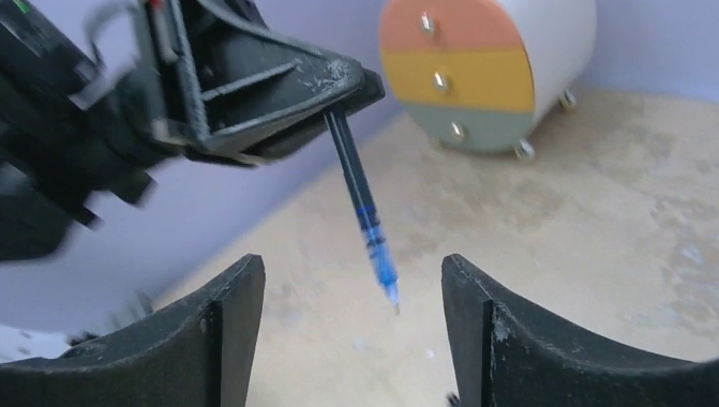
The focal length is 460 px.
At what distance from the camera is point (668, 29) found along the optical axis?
0.591 meters

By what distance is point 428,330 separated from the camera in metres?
0.485

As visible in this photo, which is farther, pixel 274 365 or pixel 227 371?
pixel 274 365

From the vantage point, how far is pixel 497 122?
0.587 metres

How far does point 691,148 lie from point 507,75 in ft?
0.758

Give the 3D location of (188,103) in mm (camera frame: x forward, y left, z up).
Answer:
(223, 83, 48)

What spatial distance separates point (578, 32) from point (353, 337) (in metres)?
0.458

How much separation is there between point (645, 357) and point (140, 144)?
0.263 meters

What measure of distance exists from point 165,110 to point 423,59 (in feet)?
1.435

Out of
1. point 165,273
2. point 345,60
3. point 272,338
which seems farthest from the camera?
point 165,273

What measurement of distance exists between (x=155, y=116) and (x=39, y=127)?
0.086m

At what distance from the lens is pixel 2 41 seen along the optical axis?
23.2 centimetres

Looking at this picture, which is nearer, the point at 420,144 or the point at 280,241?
the point at 280,241

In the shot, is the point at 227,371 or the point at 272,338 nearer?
the point at 227,371

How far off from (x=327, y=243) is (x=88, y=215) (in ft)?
1.292

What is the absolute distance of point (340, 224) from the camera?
0.683 m

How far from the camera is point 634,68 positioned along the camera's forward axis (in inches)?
25.77

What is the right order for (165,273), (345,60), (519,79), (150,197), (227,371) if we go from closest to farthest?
(227,371)
(345,60)
(519,79)
(150,197)
(165,273)

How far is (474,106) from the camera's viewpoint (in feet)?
1.944

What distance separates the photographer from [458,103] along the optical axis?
0.608 m

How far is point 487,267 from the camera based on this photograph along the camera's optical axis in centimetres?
51.8

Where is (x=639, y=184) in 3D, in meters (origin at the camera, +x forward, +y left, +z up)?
(0.523, -0.317, 0.021)

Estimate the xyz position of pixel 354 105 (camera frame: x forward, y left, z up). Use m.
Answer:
(0.216, 0.003, 0.045)
